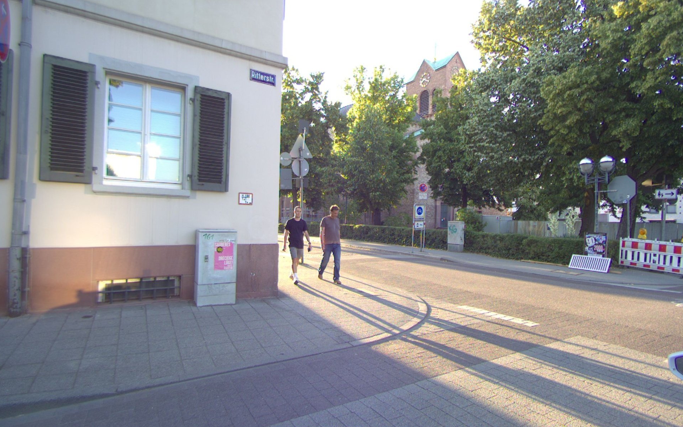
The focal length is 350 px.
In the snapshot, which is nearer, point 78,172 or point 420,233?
point 78,172

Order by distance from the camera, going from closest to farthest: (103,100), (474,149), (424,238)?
(103,100) < (474,149) < (424,238)

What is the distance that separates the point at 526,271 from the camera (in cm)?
1090

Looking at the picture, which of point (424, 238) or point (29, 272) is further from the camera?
point (424, 238)

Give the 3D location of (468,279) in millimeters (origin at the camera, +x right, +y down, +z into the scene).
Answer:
(3237, 1605, 8881)

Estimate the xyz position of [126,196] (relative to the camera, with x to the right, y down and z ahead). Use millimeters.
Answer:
(-3210, -241, 5290)

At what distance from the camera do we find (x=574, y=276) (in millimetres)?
10434

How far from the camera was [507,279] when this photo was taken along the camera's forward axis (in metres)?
8.90

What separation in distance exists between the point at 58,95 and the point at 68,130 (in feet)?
1.44

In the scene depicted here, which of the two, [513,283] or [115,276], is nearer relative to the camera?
[115,276]

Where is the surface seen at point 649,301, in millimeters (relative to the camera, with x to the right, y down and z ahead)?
(5849, 1600, 6609)

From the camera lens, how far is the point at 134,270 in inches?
211

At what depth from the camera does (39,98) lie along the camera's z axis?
476 cm

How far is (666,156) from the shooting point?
13.8 meters

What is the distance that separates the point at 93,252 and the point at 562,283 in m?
9.77

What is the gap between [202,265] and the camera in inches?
216

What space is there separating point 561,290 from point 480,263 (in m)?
5.54

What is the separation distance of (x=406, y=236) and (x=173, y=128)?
15778 millimetres

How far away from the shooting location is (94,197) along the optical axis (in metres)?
5.09

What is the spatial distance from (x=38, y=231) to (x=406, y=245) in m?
15.9

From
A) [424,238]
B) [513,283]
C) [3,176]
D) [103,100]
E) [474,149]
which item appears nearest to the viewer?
[3,176]

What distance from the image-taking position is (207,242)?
5.55 metres

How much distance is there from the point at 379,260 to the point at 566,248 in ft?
23.3
